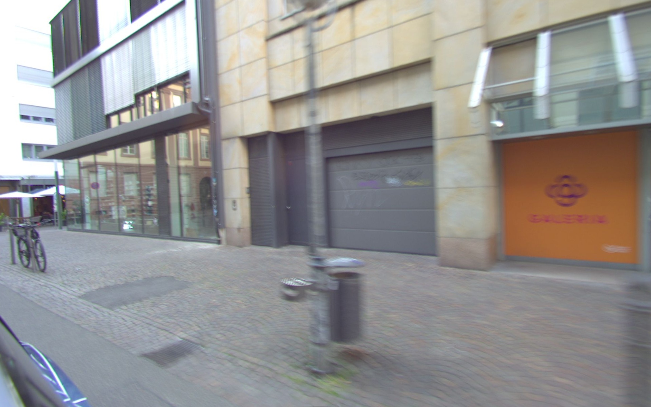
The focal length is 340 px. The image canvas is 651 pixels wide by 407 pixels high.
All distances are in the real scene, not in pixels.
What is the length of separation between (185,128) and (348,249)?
6926 millimetres

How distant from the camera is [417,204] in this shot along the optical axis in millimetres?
7406

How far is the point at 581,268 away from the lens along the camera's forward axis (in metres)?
5.92

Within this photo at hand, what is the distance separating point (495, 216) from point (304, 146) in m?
4.91

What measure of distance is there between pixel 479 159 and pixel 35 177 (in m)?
31.8

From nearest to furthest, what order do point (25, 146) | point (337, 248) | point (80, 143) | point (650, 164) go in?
point (650, 164) → point (337, 248) → point (80, 143) → point (25, 146)

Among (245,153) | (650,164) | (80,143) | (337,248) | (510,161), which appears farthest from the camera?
(80,143)

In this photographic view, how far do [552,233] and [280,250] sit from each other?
599cm

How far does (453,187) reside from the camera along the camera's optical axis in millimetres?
6184

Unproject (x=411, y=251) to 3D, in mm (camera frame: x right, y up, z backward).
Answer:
(2022, -1056, -7504)

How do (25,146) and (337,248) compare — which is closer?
(337,248)

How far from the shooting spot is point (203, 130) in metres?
11.2

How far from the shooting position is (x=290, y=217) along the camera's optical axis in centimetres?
945

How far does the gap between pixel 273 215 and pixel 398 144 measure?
3.81m

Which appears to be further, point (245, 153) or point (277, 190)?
point (245, 153)

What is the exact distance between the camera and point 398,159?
771 centimetres

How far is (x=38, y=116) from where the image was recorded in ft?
86.2

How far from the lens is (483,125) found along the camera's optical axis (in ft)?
19.1

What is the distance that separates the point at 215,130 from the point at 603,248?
939cm

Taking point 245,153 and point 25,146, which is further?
point 25,146

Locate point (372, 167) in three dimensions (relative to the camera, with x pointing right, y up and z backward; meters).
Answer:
(1.23, 0.79, -8.01)

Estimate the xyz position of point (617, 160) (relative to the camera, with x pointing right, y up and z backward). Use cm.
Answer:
(493, 67, -561)

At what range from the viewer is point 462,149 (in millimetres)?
6051
